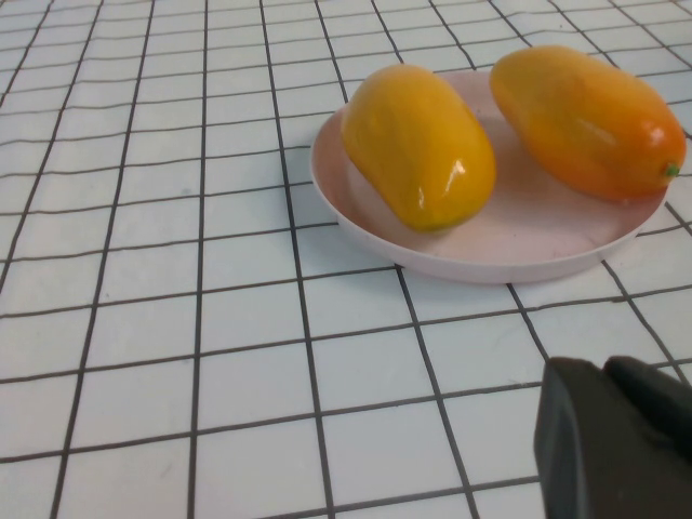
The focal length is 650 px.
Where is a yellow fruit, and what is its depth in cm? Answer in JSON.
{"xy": [414, 140], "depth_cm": 30.6}
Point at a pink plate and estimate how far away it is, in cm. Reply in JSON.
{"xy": [539, 231], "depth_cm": 32.8}
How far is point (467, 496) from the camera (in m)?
0.23
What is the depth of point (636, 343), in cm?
27.5
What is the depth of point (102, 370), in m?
0.28
